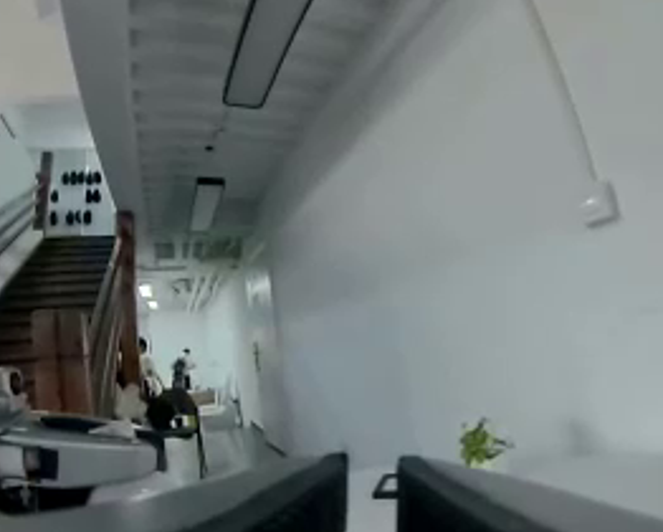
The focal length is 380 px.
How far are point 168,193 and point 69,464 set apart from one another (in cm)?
358.8

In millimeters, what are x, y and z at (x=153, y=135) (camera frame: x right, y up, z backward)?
(-1253, 901, -2496)

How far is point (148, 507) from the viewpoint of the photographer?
6.9cm

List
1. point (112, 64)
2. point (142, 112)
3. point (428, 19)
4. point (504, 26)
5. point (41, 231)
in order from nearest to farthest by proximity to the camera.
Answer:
1. point (504, 26)
2. point (428, 19)
3. point (112, 64)
4. point (142, 112)
5. point (41, 231)

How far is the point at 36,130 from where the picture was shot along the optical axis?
4400 millimetres

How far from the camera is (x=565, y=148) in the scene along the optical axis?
85.8cm

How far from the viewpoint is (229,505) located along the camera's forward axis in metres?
0.07

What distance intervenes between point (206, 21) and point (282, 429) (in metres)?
3.26

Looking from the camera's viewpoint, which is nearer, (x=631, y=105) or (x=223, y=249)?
(x=631, y=105)

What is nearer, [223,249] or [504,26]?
[504,26]

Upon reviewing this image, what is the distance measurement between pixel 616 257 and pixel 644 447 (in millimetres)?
455

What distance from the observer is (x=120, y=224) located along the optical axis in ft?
9.86

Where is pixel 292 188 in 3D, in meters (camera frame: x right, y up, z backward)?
(-0.300, 0.583, -2.862)

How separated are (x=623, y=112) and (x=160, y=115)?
8.017 ft

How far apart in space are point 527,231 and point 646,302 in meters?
0.38

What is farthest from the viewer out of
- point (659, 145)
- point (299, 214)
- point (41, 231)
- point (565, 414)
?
point (41, 231)

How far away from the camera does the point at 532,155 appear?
0.96 metres

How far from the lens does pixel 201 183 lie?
2.57 meters

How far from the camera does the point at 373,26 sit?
1.72m

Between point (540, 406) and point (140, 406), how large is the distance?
248.2 cm

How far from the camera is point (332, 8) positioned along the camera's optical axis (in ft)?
5.30

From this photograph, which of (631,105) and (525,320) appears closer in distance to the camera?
(631,105)

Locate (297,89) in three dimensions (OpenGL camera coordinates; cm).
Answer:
(-21.9, 106.5, -220.1)
